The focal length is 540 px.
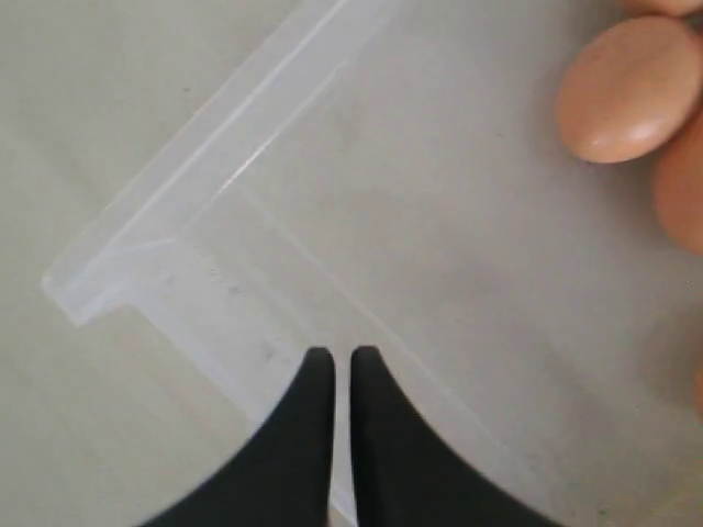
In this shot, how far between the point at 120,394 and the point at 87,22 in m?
0.167

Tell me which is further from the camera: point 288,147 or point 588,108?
point 288,147

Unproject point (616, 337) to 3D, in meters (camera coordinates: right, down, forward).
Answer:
(0.111, 0.040, 0.228)

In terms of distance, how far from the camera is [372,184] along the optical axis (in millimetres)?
235

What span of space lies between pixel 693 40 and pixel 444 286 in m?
0.127

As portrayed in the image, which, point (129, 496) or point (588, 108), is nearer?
point (588, 108)

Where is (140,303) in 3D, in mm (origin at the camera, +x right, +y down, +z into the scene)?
(-95, 28, 245)

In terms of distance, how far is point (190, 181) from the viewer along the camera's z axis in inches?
9.43

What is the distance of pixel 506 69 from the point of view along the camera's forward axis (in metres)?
0.230

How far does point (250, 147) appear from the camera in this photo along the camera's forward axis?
0.776ft

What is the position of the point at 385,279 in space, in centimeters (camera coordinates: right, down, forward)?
(1.5, 1.6, 23.5)

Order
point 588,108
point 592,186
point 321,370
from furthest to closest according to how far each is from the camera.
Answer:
point 592,186, point 588,108, point 321,370

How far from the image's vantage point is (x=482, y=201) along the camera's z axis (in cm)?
23.2

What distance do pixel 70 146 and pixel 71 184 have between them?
0.017m

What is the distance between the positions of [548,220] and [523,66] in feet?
0.215

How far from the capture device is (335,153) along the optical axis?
0.236m

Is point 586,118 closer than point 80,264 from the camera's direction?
Yes

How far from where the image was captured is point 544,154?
0.753 ft

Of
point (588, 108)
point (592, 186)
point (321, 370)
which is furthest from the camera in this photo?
point (592, 186)

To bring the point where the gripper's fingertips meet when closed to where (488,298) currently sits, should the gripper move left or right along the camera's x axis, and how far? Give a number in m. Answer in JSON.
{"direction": "right", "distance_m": 0.060}

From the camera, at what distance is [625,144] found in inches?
7.43

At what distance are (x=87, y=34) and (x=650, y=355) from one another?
27.9cm

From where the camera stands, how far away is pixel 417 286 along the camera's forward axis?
0.769 feet

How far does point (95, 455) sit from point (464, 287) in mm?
184

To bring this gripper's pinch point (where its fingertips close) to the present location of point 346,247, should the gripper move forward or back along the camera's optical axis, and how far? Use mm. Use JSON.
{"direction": "forward", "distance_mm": 116}

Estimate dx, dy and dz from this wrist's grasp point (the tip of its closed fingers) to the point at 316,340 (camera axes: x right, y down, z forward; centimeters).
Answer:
(-1.4, 1.2, 11.8)

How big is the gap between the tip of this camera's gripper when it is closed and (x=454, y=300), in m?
0.122
